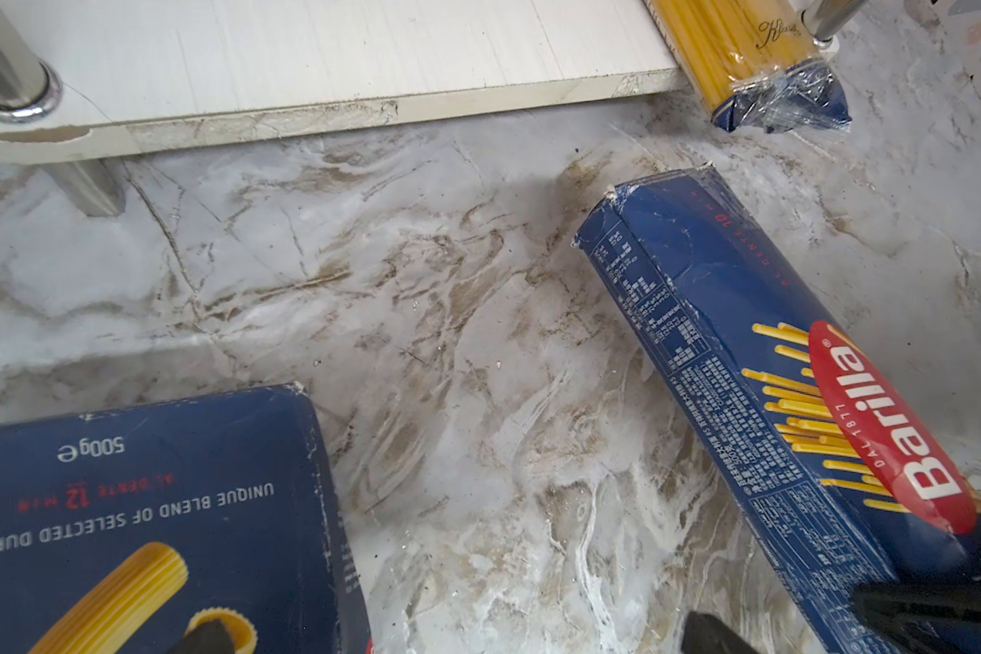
Prompt: How far would the fingers have to move in a straight line to touch the wide Barilla box near column 65, row 524?
Response: about 13.2 cm

Prompt: Is the gripper to the left of the narrow dark-blue Barilla box near column 767, row 397 in the image? True or false?
Response: true

Prompt: Would moving the gripper 8 cm in its pointing direction leave it still before the narrow dark-blue Barilla box near column 767, row 397? True or false?
Response: true

